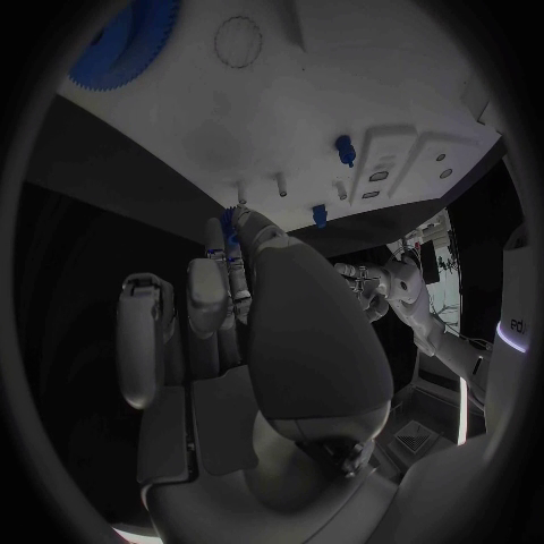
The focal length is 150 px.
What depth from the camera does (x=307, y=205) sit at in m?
0.204

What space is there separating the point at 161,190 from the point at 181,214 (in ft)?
0.159

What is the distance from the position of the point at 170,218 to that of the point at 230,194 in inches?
3.41

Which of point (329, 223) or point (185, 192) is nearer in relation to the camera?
point (185, 192)

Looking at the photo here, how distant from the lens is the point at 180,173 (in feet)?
0.360

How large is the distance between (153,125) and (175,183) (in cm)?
5.6

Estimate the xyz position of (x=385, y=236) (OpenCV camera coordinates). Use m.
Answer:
(0.395, -0.093, 0.416)

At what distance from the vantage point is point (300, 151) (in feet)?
0.374

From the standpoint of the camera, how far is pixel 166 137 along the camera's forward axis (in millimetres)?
75

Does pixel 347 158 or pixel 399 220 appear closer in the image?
pixel 347 158

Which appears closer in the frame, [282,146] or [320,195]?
[282,146]

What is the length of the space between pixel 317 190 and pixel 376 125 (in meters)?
0.095

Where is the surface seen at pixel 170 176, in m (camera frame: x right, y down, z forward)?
(-0.086, -0.067, 0.108)

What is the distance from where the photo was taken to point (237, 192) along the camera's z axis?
0.504 feet

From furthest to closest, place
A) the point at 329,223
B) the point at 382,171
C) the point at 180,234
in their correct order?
the point at 329,223 > the point at 180,234 > the point at 382,171

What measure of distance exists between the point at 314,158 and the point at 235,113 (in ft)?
0.258

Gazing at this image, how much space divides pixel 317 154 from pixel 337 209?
12.5cm

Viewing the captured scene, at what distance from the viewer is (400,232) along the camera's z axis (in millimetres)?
395

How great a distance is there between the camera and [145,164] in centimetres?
8.7

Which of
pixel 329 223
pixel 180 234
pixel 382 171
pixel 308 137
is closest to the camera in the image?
pixel 308 137

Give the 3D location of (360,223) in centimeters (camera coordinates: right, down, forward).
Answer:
(20.8, -8.4, 29.7)

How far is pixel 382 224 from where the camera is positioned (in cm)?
31.5

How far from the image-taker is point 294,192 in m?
0.171
